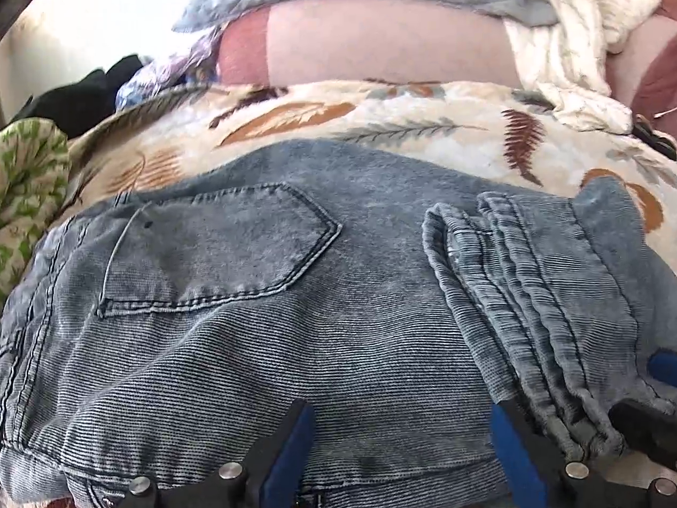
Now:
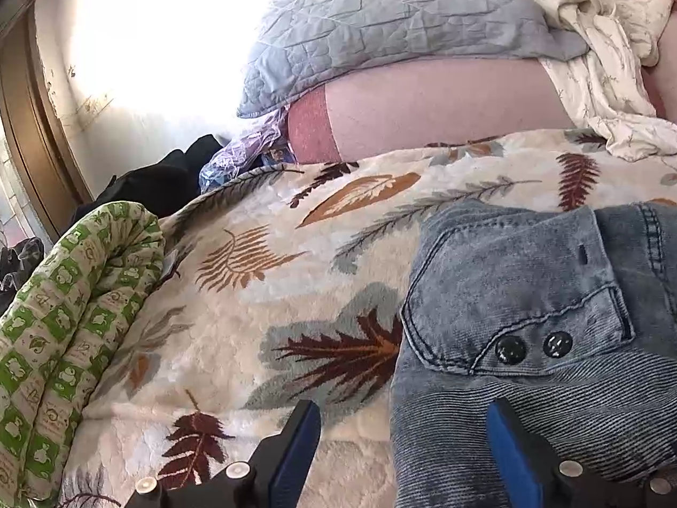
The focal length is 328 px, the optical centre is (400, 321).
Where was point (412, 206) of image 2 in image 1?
[345, 133]
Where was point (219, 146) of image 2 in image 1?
[142, 64]
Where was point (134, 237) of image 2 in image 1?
[40, 159]
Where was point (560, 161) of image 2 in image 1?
[506, 115]
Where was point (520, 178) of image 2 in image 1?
[464, 123]
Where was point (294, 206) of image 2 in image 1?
[213, 127]
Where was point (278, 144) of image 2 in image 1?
[205, 63]
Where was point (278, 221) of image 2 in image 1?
[194, 142]
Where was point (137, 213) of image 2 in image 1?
[47, 132]
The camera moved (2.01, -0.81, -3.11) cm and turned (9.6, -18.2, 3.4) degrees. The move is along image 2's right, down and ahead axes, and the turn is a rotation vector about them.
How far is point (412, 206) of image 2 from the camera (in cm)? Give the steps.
In image 1: (345, 133)
Lens distortion: too large to triangulate
Estimated depth ≈ 35.7 cm
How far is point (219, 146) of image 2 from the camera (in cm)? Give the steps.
In image 1: (142, 64)
Lens distortion: too large to triangulate
Estimated depth ≈ 70.3 cm
